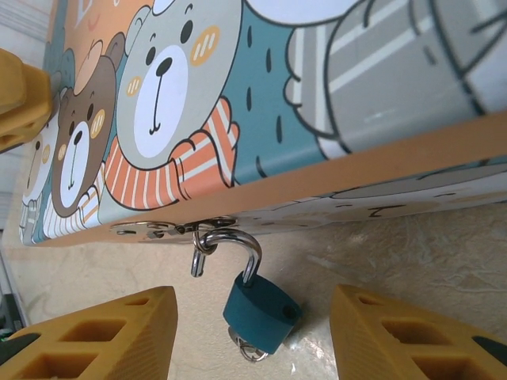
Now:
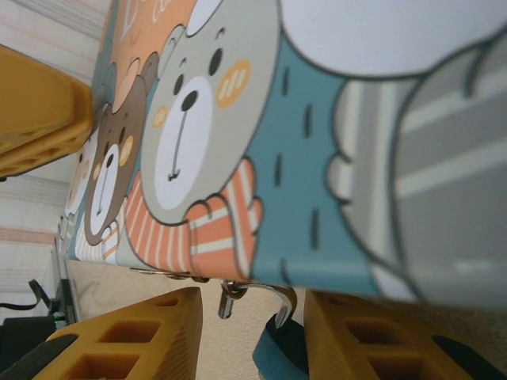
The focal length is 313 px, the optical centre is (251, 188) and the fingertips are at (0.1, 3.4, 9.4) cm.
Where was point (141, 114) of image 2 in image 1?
[111, 88]
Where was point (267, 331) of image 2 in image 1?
[236, 285]
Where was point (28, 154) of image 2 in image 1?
out of view
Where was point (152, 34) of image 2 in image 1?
[114, 17]
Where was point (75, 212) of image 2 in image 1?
[38, 197]
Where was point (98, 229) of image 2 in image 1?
[72, 200]
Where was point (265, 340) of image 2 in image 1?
[234, 294]
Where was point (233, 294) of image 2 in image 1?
[205, 250]
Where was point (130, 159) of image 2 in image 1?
[103, 129]
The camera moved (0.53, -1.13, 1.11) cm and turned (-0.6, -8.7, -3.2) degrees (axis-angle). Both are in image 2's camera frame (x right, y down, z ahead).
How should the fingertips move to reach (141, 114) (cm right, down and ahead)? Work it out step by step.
Same point in image 1: (111, 88)
Lens distortion: small
Without the rotation = (111, 88) rotated by (0.6, 8.7, 3.2) degrees = (170, 84)
Shift in y = 84 - 114 = -30 px
Pixels from centre = 84 - 188 = -104 px
Depth = (focal length * move down - pixels from centre * move ahead) / shift = (313 * (-1.13) - (-104) * 1.11) / (-30) = (-353.69 - (-115.44)) / (-30) = -238.25 / (-30) = 7.9 cm
Right of the camera = (x - centre x) * depth / focal length = (141 - 251) * 7.9 / 313 = -2.8 cm
Down from the camera = (y - centre y) * depth / focal length = (114 - 188) * 7.9 / 313 = -1.9 cm
Offset = (right, down, depth) - fingertips = (-2.8, -1.9, 7.9) - (0.1, 3.4, 9.4) = (-2.9, -5.3, -1.5) cm
Between the fingers? no
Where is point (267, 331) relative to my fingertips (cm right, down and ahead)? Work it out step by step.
Same point in image 1: (236, 285)
Lens distortion: small
Without the rotation = (236, 285) rotated by (0.6, 8.7, 3.2) degrees = (278, 282)
Shift in y = 282 - 331 = -49 px
Pixels from centre = 282 - 188 = 94 px
Depth = (focal length * move down - pixels from centre * move ahead) / shift = (313 * (-1.13) - 94 * 1.11) / (-49) = (-353.69 - 104.34) / (-49) = -458.03 / (-49) = 9.3 cm
Right of the camera = (x - centre x) * depth / focal length = (267 - 251) * 9.3 / 313 = 0.5 cm
Down from the camera = (y - centre y) * depth / focal length = (331 - 188) * 9.3 / 313 = 4.2 cm
Offset = (right, down, depth) - fingertips = (0.5, 4.2, 9.3) - (0.1, 3.4, 9.4) = (0.4, 0.8, -0.1) cm
Between the fingers? yes
